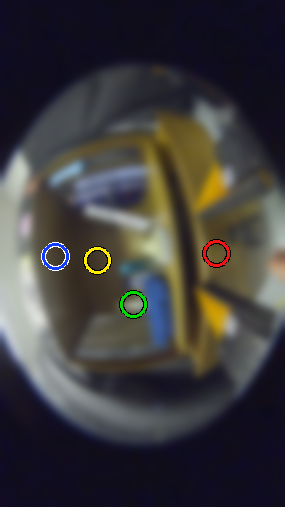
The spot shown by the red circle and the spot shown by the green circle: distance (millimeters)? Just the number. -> 444
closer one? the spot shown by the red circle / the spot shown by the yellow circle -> spot shown by the red circle
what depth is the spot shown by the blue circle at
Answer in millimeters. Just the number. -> 316
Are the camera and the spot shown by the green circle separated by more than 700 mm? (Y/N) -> N
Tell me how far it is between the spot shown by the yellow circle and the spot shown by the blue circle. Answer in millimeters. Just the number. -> 251
